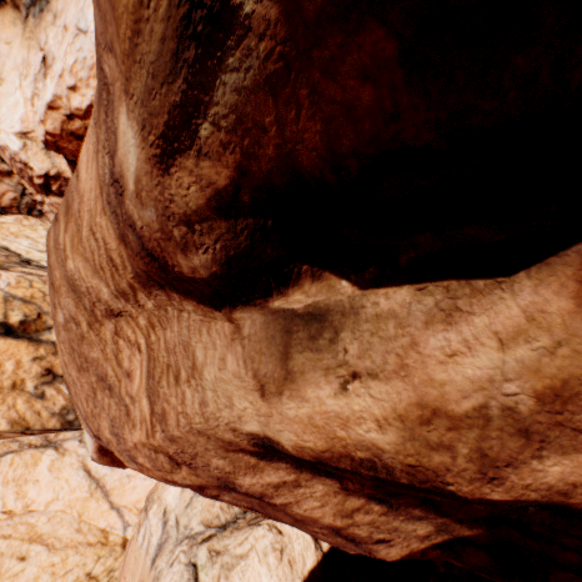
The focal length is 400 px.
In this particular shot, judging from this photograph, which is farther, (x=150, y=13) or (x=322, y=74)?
(x=150, y=13)

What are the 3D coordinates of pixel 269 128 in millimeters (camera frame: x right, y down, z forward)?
(-134, -982, 2441)

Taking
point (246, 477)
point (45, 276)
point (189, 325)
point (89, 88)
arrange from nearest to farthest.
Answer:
point (189, 325), point (246, 477), point (89, 88), point (45, 276)

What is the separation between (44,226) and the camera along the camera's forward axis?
123 ft

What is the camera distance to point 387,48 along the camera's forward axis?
186 cm

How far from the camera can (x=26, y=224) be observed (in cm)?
3662

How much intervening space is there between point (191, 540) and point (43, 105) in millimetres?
23757

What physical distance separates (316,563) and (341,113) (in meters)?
17.0

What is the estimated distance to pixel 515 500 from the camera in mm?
2865

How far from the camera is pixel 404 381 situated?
3052 millimetres

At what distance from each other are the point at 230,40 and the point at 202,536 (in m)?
16.4

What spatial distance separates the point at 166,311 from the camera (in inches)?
191

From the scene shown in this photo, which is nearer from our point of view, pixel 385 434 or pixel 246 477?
pixel 385 434

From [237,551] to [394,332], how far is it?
14431 millimetres

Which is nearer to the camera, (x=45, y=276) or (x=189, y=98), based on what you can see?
(x=189, y=98)

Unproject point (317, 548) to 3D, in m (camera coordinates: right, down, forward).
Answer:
(1.04, 10.09, 15.37)

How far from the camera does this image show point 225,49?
87.0 inches

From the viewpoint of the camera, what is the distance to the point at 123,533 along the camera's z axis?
18177 mm

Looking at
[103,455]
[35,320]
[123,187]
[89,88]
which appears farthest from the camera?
[35,320]

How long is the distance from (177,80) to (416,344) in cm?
246

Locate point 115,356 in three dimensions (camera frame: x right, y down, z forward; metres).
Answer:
(-2.47, 0.93, 5.55)

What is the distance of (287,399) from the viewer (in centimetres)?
371

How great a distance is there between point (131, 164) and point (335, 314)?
224 cm
